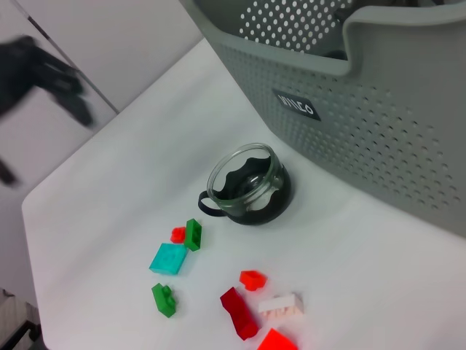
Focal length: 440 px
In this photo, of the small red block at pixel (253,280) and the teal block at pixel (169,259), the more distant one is the teal block.
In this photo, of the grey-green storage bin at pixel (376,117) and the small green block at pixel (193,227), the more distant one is the small green block.
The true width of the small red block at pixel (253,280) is 1 in.
